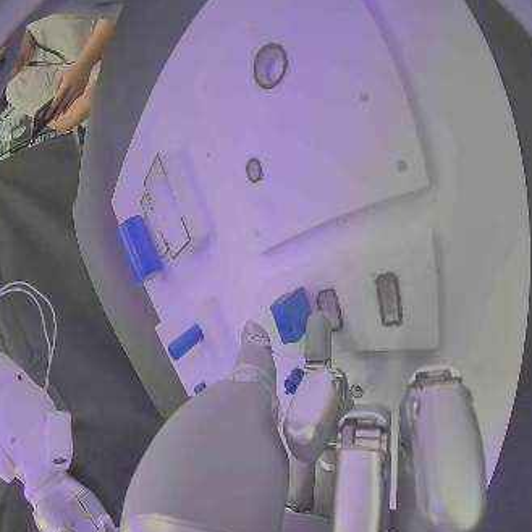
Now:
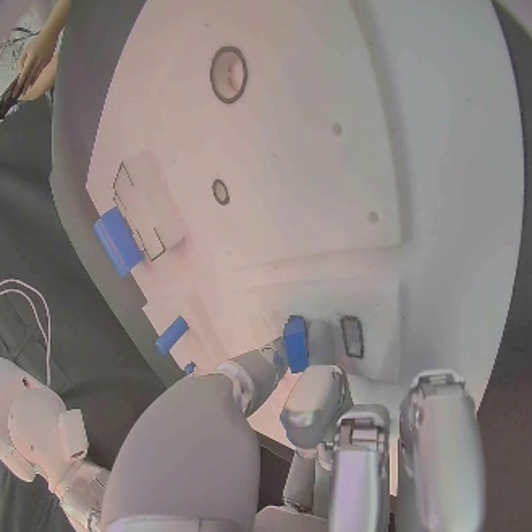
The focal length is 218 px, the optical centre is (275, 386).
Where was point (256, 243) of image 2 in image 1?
[287, 215]
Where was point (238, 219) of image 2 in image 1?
[270, 193]
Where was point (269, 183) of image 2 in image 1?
[303, 151]
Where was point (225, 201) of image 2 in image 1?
[258, 178]
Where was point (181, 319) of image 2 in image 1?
[196, 326]
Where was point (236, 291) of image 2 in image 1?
[260, 282]
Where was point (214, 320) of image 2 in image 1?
[232, 326]
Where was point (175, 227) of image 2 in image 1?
[201, 219]
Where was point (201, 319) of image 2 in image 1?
[217, 324]
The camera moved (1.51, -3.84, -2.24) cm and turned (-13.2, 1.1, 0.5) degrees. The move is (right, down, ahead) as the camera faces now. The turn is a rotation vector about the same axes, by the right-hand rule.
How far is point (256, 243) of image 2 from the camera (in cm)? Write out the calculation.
Same point in image 1: (287, 215)
Lens distortion: too large to triangulate
Depth by eye ≈ 11.4 cm
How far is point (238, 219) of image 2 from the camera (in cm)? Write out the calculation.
Same point in image 1: (270, 193)
Lens distortion: too large to triangulate
Depth by eye ≈ 10.9 cm
